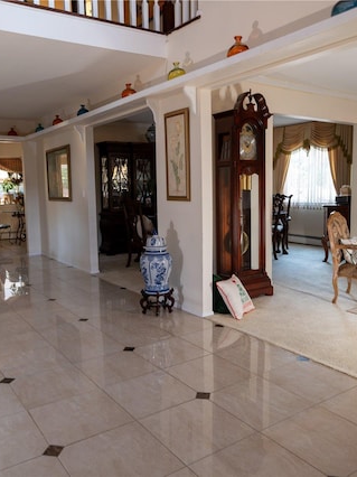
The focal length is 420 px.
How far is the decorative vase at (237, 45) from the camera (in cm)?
360.9
